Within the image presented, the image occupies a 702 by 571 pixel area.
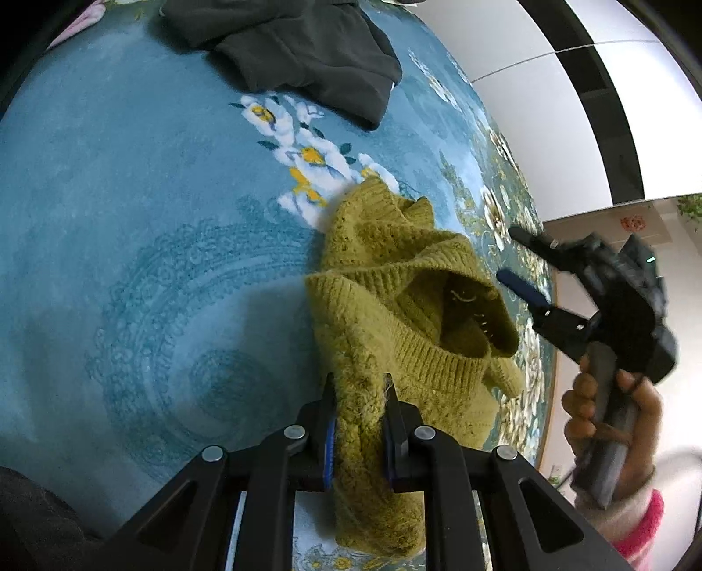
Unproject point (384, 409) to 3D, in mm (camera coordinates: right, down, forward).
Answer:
(11, 35, 90)

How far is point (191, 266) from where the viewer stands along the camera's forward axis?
145 mm

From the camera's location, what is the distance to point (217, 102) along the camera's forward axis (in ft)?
0.519

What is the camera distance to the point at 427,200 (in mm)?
257

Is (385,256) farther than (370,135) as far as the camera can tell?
No

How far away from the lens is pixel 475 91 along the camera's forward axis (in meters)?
0.829

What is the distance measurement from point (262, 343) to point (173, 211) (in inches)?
4.25

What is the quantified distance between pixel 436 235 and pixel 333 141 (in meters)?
0.152

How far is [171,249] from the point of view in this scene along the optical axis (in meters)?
0.137

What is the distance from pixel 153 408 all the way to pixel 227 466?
0.097 meters

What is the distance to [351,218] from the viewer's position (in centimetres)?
19.7

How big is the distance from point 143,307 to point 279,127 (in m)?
0.190

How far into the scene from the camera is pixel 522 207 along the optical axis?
82.3 centimetres

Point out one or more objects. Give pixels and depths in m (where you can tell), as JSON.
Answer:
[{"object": "dark grey garment", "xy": [307, 53]}, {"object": "olive-green knitted sweater", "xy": [395, 308]}, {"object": "blue floral carpet", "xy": [154, 198], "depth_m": 0.128}]

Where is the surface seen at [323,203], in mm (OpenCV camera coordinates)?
(-27, -92, 221)

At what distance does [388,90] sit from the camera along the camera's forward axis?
287mm

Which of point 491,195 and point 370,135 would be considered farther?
point 491,195

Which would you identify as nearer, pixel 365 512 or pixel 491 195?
pixel 365 512
